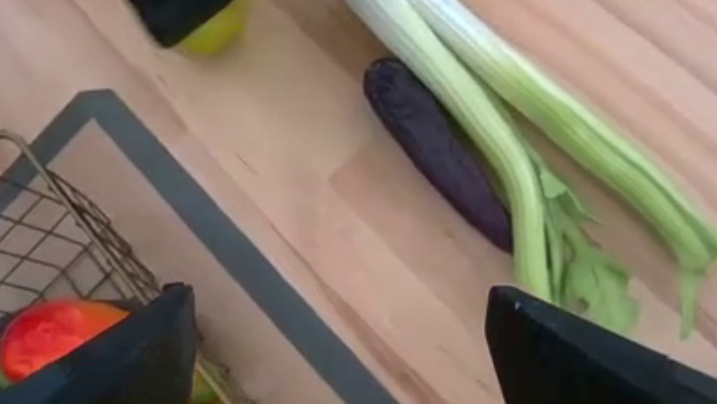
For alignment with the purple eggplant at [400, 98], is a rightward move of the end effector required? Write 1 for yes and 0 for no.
1
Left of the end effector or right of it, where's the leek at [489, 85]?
right
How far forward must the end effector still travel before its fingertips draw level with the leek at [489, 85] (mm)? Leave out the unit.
272
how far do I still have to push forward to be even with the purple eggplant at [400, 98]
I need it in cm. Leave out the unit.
27.7
